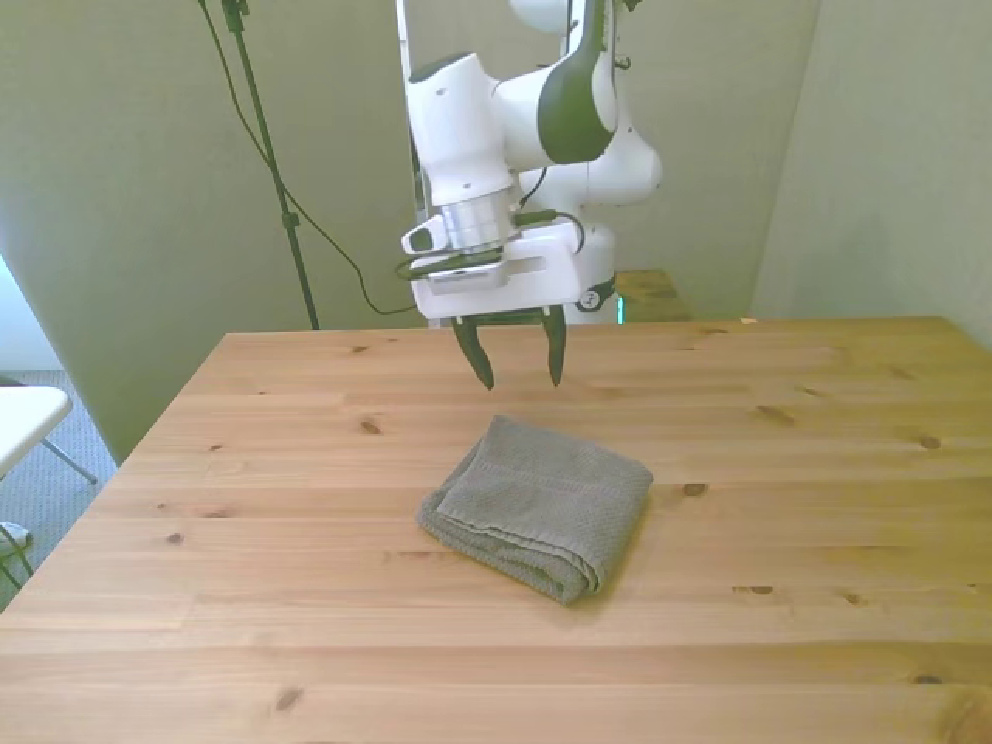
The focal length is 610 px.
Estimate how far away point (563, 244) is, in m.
0.612
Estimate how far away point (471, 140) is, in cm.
58.2
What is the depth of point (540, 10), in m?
0.718
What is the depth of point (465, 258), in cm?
64.3
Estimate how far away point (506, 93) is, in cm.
62.8
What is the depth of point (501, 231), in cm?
62.0
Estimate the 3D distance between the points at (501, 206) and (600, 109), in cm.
13.5
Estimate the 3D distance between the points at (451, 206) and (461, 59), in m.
0.134
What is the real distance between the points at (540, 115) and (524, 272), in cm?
15.4
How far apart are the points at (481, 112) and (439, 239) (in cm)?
13.1
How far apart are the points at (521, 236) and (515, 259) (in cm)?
2.7
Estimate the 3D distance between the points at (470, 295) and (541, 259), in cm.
9.6
